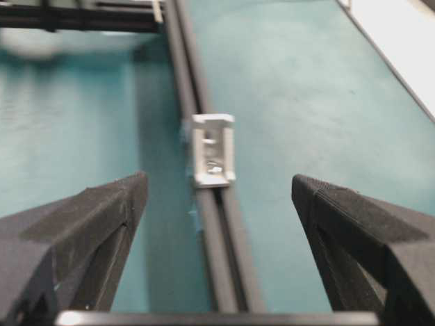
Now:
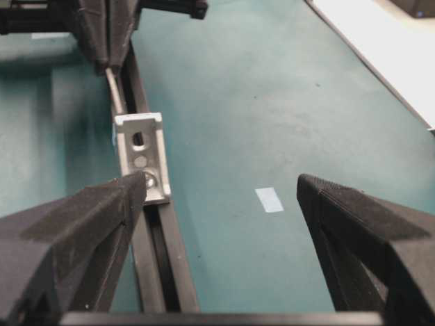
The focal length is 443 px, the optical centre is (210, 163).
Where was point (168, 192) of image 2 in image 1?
[232, 178]
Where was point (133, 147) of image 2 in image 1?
[205, 141]
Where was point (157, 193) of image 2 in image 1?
[221, 178]
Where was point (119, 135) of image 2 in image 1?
[195, 130]
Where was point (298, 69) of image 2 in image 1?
[335, 76]
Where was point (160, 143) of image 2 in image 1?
[226, 138]
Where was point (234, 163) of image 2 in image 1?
[277, 156]
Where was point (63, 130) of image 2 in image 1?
[137, 119]
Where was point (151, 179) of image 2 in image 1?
[216, 167]
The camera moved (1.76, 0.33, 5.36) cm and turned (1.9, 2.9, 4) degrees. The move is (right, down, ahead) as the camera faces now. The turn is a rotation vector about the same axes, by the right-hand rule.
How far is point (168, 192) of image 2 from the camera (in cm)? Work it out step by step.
In image 1: (232, 178)
Lens distortion: small
Without the rotation = (232, 178) rotated by (-1.9, -2.9, -4) degrees = (211, 192)
Parallax in x = 211 - 168 = 43 px
Pixels from centre = 211 - 210 = 1 px
Depth = (focal length · move right - pixels from centre · move ahead) / parallax = (443 · 1.76 - 1 · 5.36) / 43 = (779.68 - 5.36) / 43 = 774.32 / 43 = 18.0 cm
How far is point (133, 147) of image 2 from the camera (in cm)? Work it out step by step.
In image 1: (205, 141)
Lens distortion: small
Without the rotation = (205, 141) rotated by (-1.9, -2.9, -4) degrees = (182, 157)
Parallax in x = 182 - 133 = 49 px
Pixels from centre = 182 - 210 = -28 px
Depth = (focal length · move right - pixels from centre · move ahead) / parallax = (443 · 1.76 - (-28) · 5.36) / 49 = (779.68 - (-150.08)) / 49 = 929.76 / 49 = 19.0 cm
